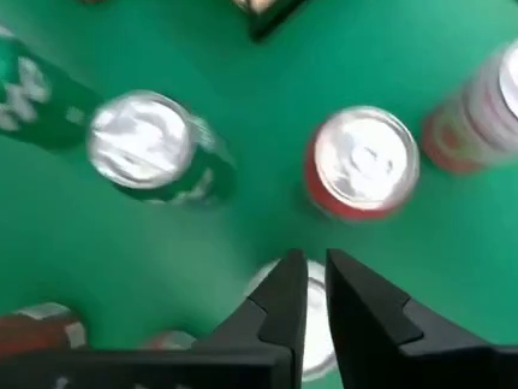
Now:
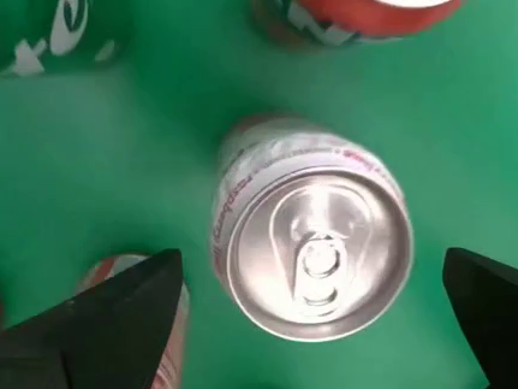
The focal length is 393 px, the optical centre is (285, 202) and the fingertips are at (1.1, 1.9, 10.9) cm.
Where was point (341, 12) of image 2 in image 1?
[329, 205]
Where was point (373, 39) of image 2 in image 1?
[346, 220]
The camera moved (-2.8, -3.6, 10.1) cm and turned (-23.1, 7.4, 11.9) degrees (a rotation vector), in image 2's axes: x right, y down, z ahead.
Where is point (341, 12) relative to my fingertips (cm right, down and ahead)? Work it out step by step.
Same point in image 1: (329, 205)
Lens distortion: small
With the camera's turn undone = (329, 205) rotated by (23.1, -7.4, -11.9) degrees = (261, 35)
Shift in x = 261 - 341 = -80 px
Pixels from centre = 261 - 285 = -24 px
Depth = (focal length · move right - pixels from centre · move ahead) / shift = (393 · (-2.8) - (-24) · 10.1) / (-80) = (-1100.4 - (-242.4)) / (-80) = -858 / (-80) = 10.7 cm
Right of the camera = (x - centre x) · depth / focal length = (341 - 285) · 10.7 / 393 = 1.5 cm
Down from the camera = (y - centre y) · depth / focal length = (12 - 202) · 10.7 / 393 = -5.2 cm
Offset = (right, down, depth) - fingertips = (1.5, -5.2, 10.7) - (1.1, 1.9, 10.9) = (0.4, -7.1, -0.2) cm
Between the fingers? no
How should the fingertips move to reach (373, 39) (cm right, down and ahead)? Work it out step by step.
Same point in image 1: (346, 220)
Lens distortion: small
With the camera's turn undone = (346, 220) rotated by (23.1, -7.4, -11.9) degrees = (282, 48)
Shift in x = 282 - 373 = -91 px
Pixels from centre = 282 - 285 = -3 px
Depth = (focal length · move right - pixels from centre · move ahead) / shift = (393 · (-2.8) - (-3) · 10.1) / (-91) = (-1100.4 - (-30.3)) / (-91) = -1070.1 / (-91) = 11.8 cm
Right of the camera = (x - centre x) · depth / focal length = (373 - 285) · 11.8 / 393 = 2.6 cm
Down from the camera = (y - centre y) · depth / focal length = (39 - 202) · 11.8 / 393 = -4.9 cm
Offset = (right, down, depth) - fingertips = (2.6, -4.9, 11.8) - (1.1, 1.9, 10.9) = (1.5, -6.8, 0.9) cm
Between the fingers? no
